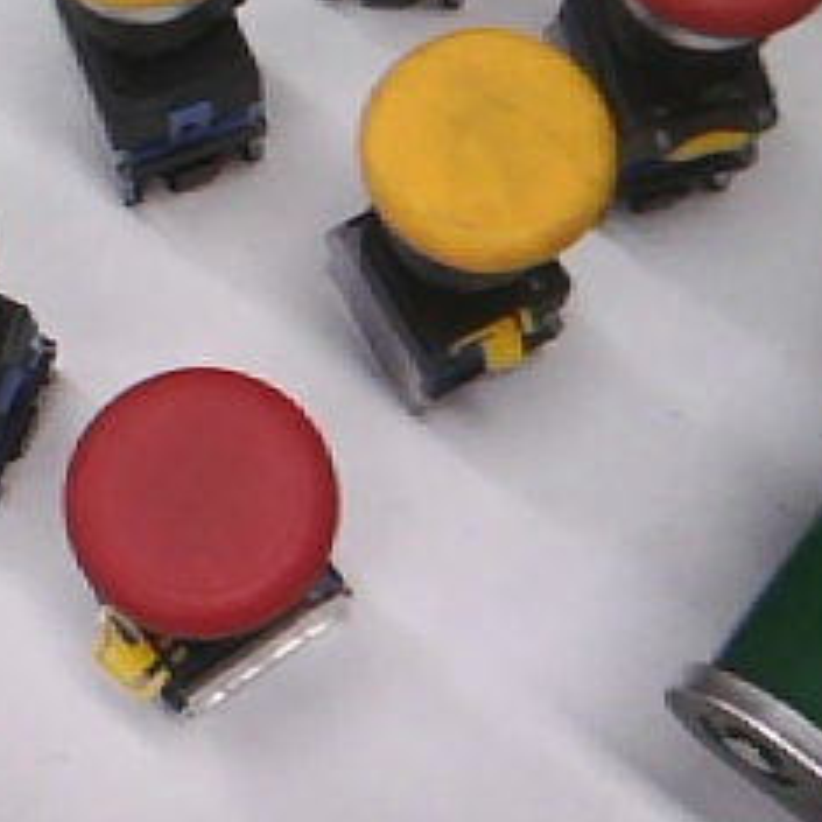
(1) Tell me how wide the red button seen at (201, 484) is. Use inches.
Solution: about 1.5 in
